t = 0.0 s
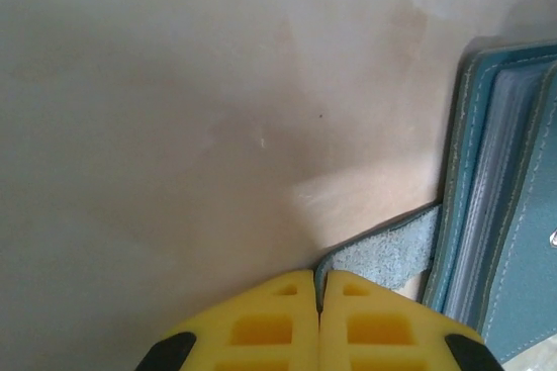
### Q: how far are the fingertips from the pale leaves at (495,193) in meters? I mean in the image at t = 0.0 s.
0.049

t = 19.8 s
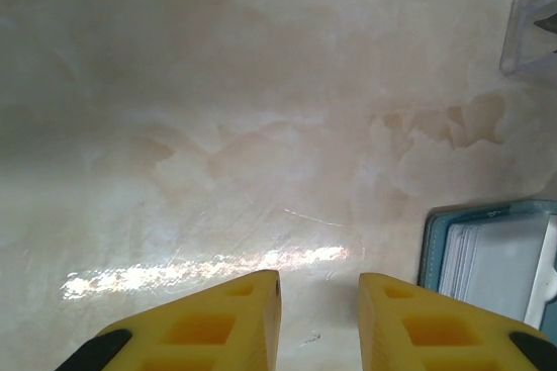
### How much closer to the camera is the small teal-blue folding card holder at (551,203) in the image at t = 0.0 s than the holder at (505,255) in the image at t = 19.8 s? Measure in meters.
0.109

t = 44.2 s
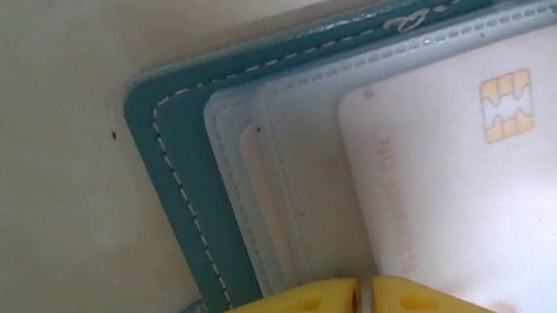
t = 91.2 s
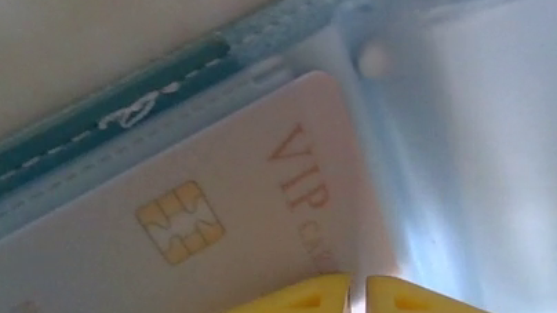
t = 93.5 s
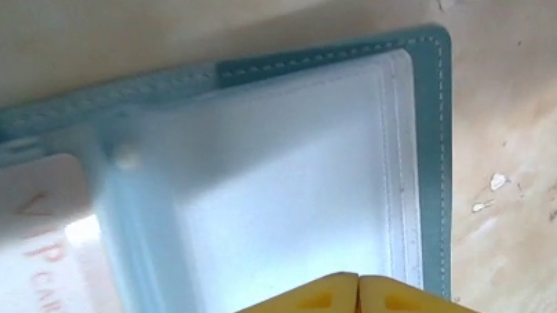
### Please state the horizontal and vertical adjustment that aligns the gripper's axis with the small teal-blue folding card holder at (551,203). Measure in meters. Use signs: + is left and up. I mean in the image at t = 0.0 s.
-0.061, +0.013

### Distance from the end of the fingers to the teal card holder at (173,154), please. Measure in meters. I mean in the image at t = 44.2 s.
0.041

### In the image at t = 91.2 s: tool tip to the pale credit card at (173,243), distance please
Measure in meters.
0.035

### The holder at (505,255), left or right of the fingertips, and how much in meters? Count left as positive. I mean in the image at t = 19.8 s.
-0.100

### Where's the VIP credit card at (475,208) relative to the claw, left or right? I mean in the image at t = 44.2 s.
right

